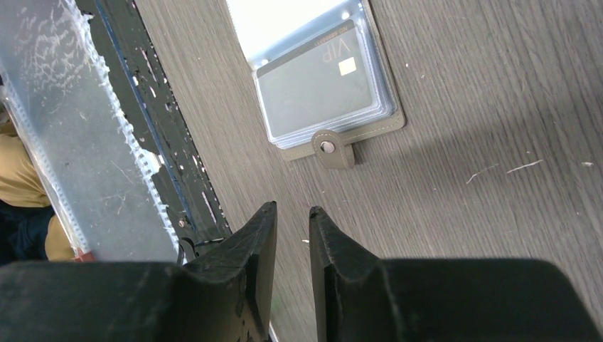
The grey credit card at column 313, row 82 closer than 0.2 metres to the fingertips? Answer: yes
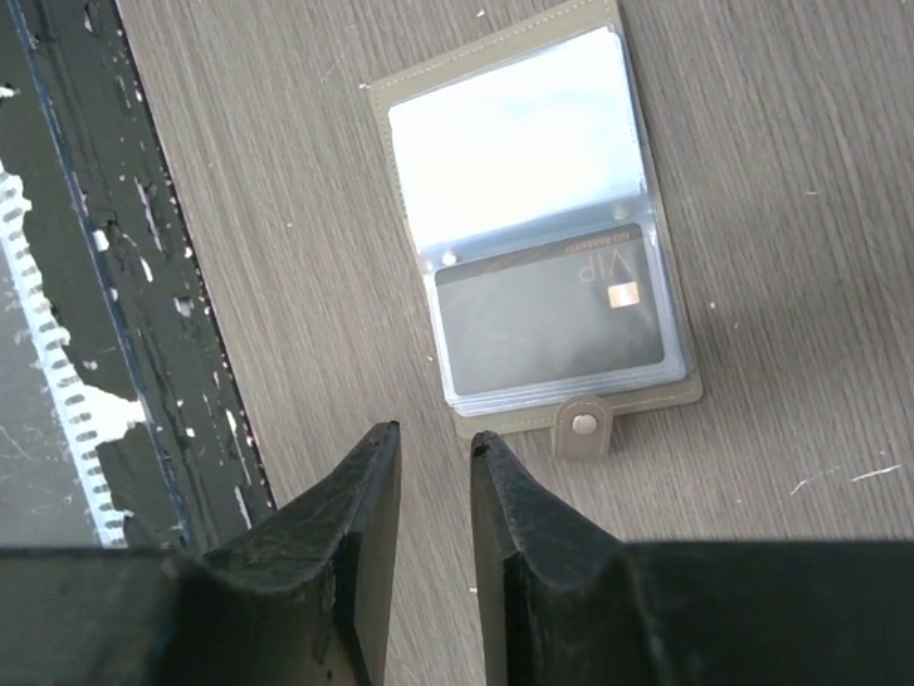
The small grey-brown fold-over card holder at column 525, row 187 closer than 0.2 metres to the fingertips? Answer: yes
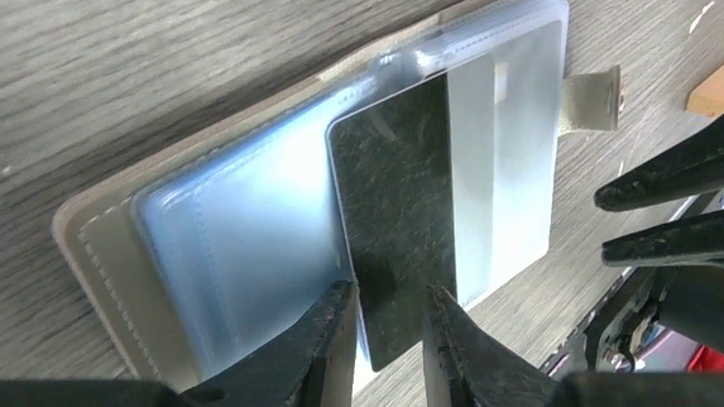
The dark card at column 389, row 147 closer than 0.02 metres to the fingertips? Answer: no
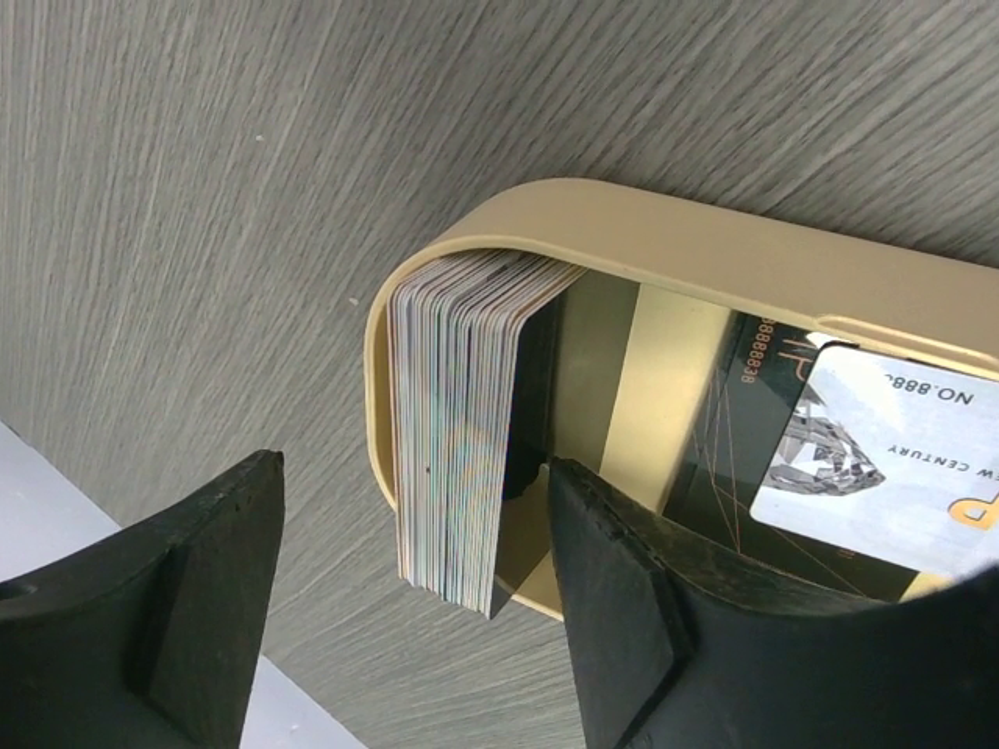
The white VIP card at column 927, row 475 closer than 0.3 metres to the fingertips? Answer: yes
